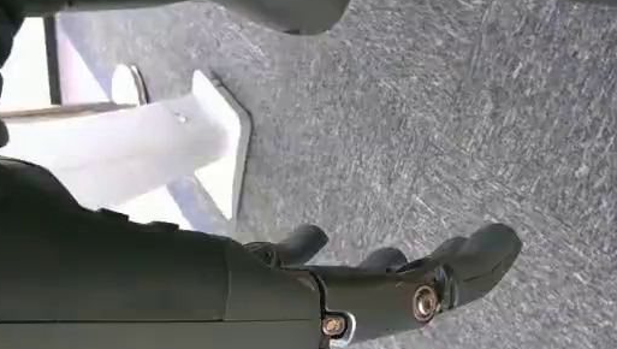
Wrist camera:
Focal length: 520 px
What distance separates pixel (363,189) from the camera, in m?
Pixel (363,189) is at a depth of 1.15 m.
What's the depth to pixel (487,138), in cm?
Seen from the camera, pixel (487,138) lies at a depth of 83 cm.
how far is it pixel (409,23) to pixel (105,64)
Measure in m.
From pixel (409,23) to pixel (105,64) it is 2.08 m.
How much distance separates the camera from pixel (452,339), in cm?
Pixel (452,339) is at a depth of 98 cm.
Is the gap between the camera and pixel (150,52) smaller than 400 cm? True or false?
True
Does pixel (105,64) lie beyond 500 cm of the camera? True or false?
False
